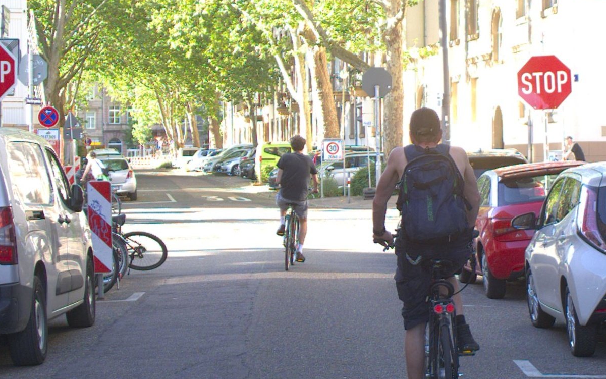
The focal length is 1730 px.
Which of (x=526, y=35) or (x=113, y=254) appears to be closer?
(x=113, y=254)

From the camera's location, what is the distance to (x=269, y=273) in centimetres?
2254

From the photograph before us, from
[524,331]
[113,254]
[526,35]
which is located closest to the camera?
[524,331]

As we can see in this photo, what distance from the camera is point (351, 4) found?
62.5 m

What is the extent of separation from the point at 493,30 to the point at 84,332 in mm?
46748

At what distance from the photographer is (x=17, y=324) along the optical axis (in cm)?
1226

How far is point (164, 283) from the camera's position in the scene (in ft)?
70.9

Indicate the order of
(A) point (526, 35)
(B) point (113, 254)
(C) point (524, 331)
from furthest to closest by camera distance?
(A) point (526, 35) → (B) point (113, 254) → (C) point (524, 331)

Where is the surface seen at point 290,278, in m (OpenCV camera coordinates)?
(-0.15, 1.09, 21.35)

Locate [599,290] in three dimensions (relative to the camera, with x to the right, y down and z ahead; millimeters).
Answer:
(2218, 754, 12885)

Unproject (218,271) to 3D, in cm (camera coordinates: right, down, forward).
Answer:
(-114, 109, 2331)

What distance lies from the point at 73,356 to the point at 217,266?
10777 millimetres

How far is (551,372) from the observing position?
40.6ft

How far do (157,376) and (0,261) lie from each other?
1439mm

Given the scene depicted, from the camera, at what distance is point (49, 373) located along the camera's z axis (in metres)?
12.6

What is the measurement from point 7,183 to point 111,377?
5.20ft

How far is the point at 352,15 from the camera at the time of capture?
6257 centimetres

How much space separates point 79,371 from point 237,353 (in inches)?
50.7

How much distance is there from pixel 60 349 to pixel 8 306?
64.8 inches

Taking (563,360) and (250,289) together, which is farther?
(250,289)

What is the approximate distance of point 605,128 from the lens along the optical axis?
49.0m

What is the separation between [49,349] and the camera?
1281cm
